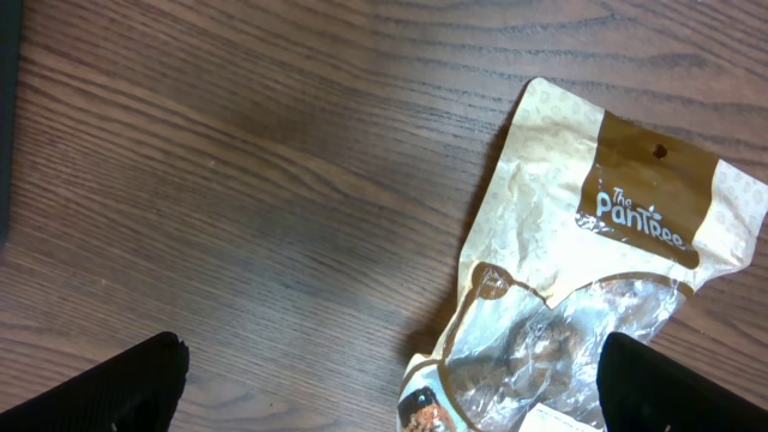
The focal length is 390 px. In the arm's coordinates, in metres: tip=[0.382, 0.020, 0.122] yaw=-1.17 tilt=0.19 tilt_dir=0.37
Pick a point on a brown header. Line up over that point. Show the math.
Brown header: at (646, 190)
Spot straight below the gripper: (383, 218)
Gap right in the picture ≈ 0.133 m
Gap up in the picture ≈ 0.020 m
Picture right, in the arm's axes = (cos(yaw), sin(yaw)) = (cos(-1.17), sin(-1.17)) = (0.390, -0.921)
Picture up, in the arm's axes = (-sin(yaw), cos(yaw)) = (0.921, 0.390)
Move = gap right × picture right + gap up × picture up = 0.133 × (0.390, -0.921) + 0.020 × (0.921, 0.390) = (0.070, -0.115) m
New position = tip + move = (0.382, 0.020) + (0.070, -0.115) = (0.452, -0.095) m
Distance to move = √(0.070² + (-0.115)²) = 0.135 m
Already lined up (within 0.02 m)? 0.135 ≥ 0.02, so no
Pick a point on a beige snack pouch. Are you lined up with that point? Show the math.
Beige snack pouch: at (619, 220)
Spot straight below the gripper: (383, 218)
Gap right in the picture ≈ 0.117 m
Gap up in the picture ≈ 0.006 m
Picture right, in the arm's axes = (cos(yaw), sin(yaw)) = (cos(-1.17), sin(-1.17)) = (0.390, -0.921)
Picture up, in the arm's axes = (-sin(yaw), cos(yaw)) = (0.921, 0.390)
Move = gap right × picture right + gap up × picture up = 0.117 × (0.390, -0.921) + 0.006 × (0.921, 0.390) = (0.051, -0.105) m
New position = tip + move = (0.382, 0.020) + (0.051, -0.105) = (0.433, -0.085) m
Distance to move = √(0.051² + (-0.105)²) = 0.117 m
Lined up (within 0.02 m)? 0.117 ≥ 0.02, so no
